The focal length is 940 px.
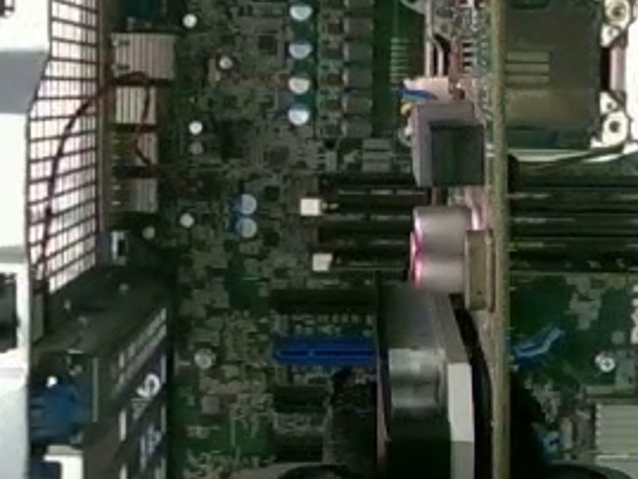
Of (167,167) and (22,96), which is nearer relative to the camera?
(22,96)

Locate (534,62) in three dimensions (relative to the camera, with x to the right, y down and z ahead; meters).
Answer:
(0.086, -0.071, 0.364)

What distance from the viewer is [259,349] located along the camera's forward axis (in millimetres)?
391

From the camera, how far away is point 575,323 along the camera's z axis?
0.38 metres

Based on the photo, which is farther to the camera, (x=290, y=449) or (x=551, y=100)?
(x=290, y=449)

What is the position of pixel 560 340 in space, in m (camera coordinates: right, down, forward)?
(0.099, 0.041, 0.382)

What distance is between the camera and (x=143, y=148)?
363 mm

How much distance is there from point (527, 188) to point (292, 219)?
0.10 meters

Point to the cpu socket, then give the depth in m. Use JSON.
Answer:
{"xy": [584, 60], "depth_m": 0.362}

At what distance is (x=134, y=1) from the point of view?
36.3 centimetres

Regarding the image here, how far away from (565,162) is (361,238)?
87 mm

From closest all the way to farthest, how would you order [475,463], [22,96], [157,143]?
[475,463] < [22,96] < [157,143]

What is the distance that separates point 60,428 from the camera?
0.901ft

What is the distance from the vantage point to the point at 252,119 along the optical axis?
0.38 metres

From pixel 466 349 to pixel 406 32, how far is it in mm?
258

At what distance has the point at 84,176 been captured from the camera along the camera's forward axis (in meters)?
0.33

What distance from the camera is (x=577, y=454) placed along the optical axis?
386mm

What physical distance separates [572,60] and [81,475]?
0.763ft

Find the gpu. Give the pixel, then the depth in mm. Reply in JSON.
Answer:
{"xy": [451, 378], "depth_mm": 120}
